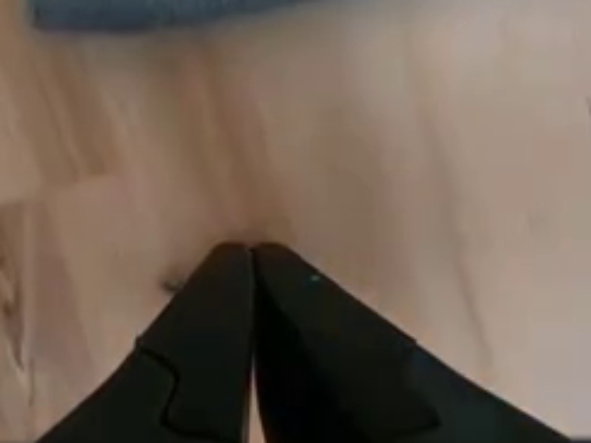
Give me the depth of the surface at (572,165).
11.5 cm

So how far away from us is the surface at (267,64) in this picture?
10.4 cm

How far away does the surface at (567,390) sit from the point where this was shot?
12.6 cm

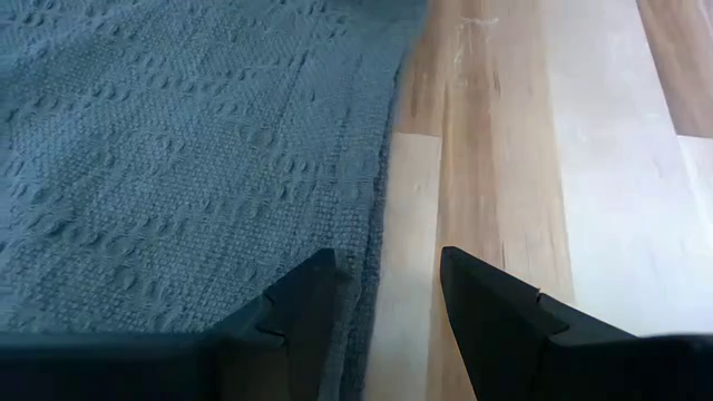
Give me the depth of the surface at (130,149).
13.2 cm

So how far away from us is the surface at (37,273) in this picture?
11.0 cm

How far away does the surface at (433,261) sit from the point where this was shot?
12.3 cm

